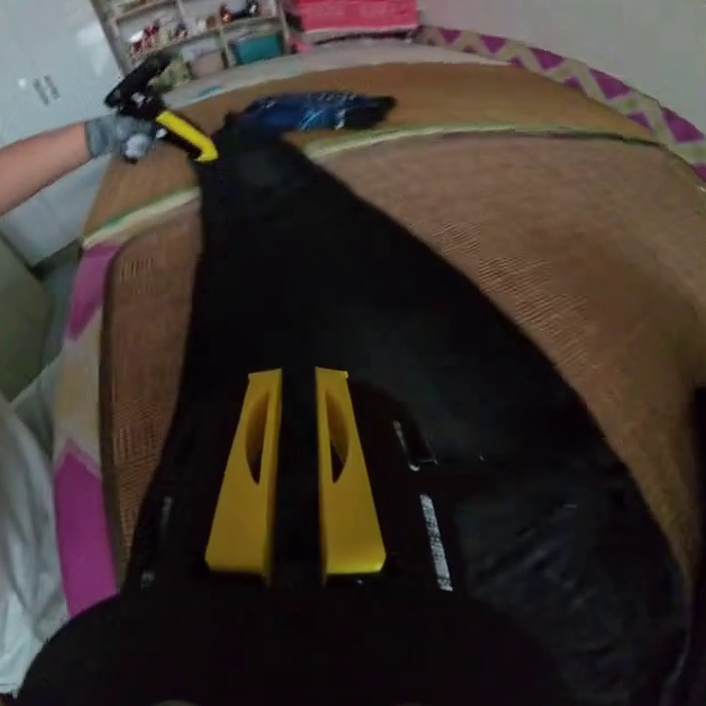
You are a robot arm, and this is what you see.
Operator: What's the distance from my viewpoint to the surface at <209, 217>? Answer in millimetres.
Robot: 529
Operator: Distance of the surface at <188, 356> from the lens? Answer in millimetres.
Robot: 369
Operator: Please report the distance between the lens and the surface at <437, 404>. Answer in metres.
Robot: 0.326
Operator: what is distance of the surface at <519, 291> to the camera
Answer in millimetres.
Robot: 426
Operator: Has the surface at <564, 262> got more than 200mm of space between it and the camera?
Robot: yes
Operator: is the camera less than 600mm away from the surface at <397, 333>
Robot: yes
